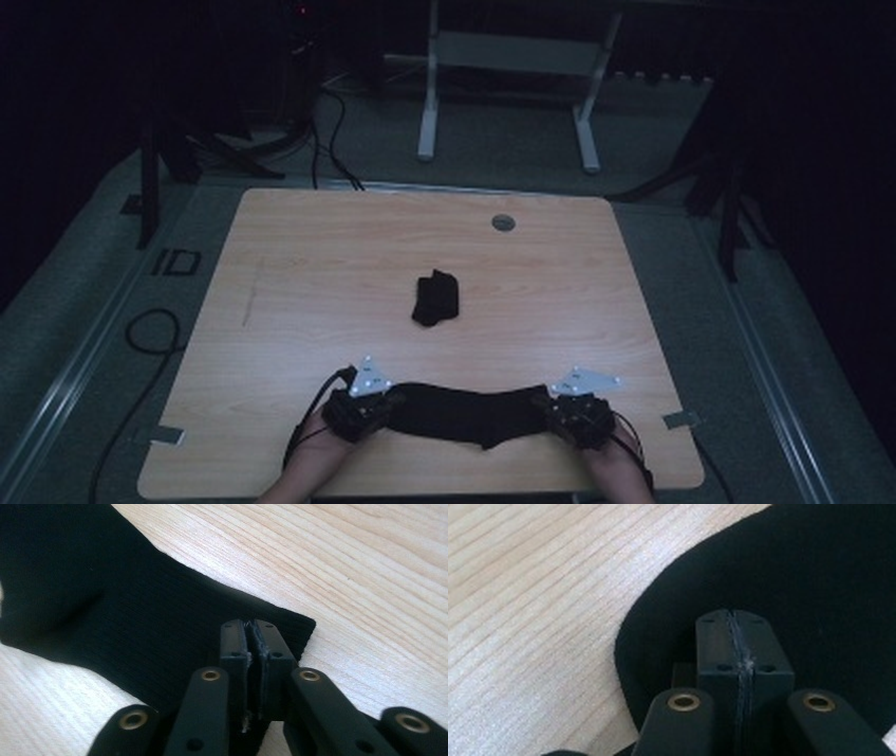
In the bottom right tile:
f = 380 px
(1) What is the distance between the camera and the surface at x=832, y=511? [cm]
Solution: Depth: 14.0 centimetres.
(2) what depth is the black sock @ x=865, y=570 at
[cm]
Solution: Approximately 12.8 centimetres.
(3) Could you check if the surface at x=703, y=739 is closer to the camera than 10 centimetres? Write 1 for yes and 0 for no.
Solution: 1
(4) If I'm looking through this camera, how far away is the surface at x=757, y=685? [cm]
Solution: Approximately 7.6 centimetres.
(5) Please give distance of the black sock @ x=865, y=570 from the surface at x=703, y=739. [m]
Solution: Somewhere around 0.099 metres.
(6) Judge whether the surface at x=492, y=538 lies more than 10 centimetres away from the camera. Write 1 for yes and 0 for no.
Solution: 1
